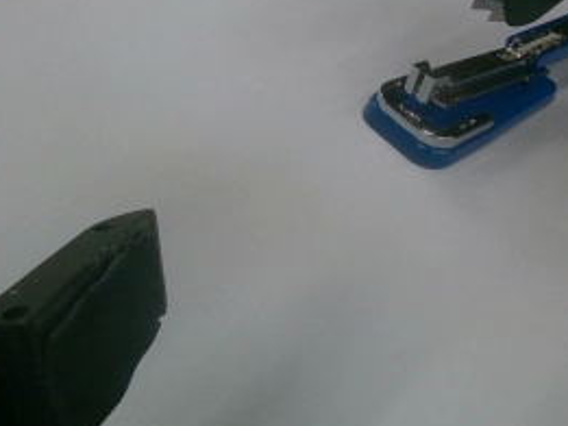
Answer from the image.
depth from camera for the blue stapler at [464, 98]
In inches, please. Just the number.
Answer: 9.2
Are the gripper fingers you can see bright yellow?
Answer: No, the gripper fingers are black or very dark.
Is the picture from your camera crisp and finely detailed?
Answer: No, it looks somewhat soft and grainy, with fine details blurred.
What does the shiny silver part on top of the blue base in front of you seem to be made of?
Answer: Shiny metal
For this photo, is the point at [212, 274] or the point at [499, 118] closer to the camera?
Answer: point at [212, 274]
